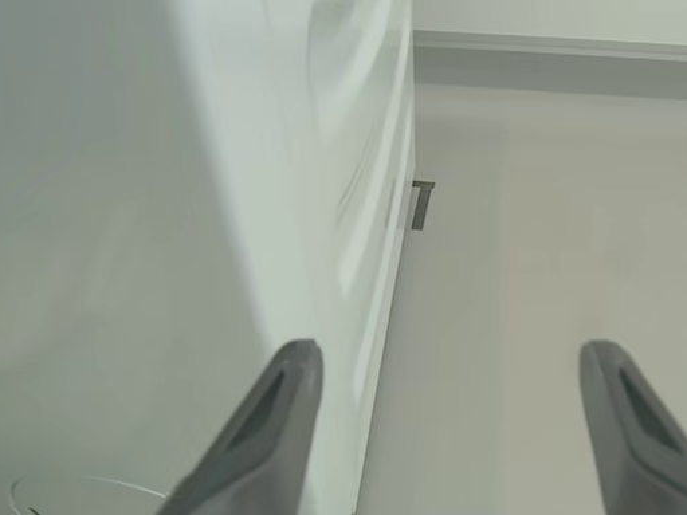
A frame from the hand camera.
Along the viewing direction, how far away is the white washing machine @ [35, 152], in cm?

The depth is 20.2 cm.

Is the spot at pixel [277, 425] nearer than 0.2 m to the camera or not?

Yes

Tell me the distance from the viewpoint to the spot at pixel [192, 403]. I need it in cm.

Its depth is about 27.3 cm.

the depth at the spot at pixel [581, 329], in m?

Its depth is about 0.554 m.

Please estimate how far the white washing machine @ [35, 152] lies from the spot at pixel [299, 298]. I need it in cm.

10.7 cm or so.

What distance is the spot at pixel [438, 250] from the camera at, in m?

0.650 m.

